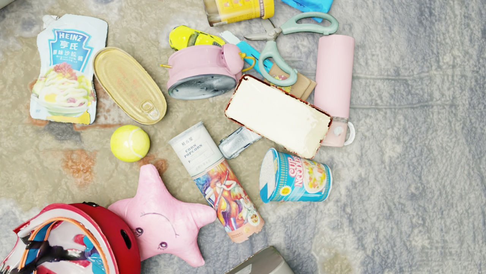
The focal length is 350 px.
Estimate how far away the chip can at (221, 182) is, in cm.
61.9
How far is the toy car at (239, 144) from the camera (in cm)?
64.2
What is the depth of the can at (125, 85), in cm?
60.1
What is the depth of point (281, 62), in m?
0.606
